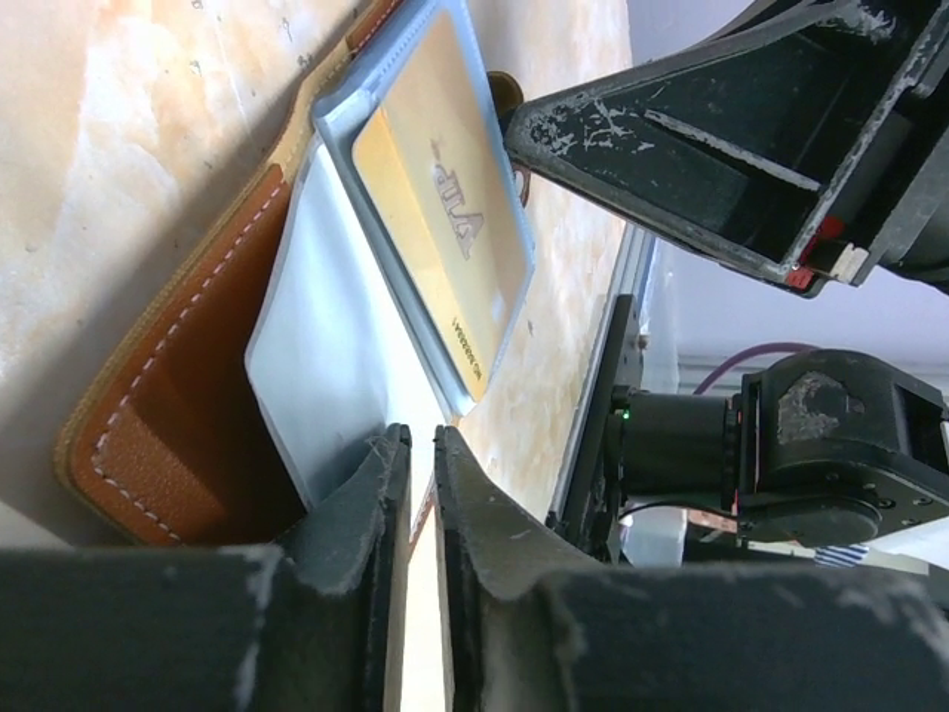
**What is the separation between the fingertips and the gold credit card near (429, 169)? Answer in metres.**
~0.062 m

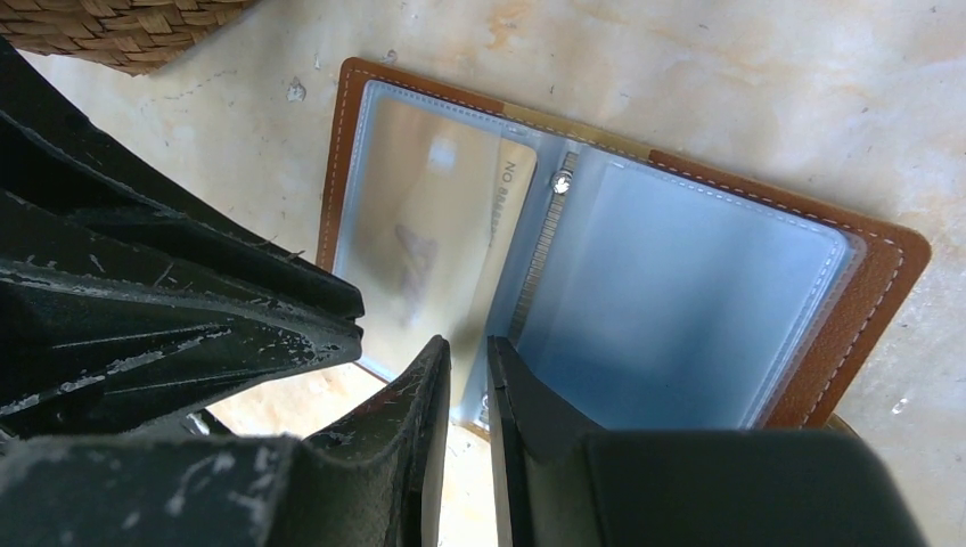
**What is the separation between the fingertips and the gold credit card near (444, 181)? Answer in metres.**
~0.049 m

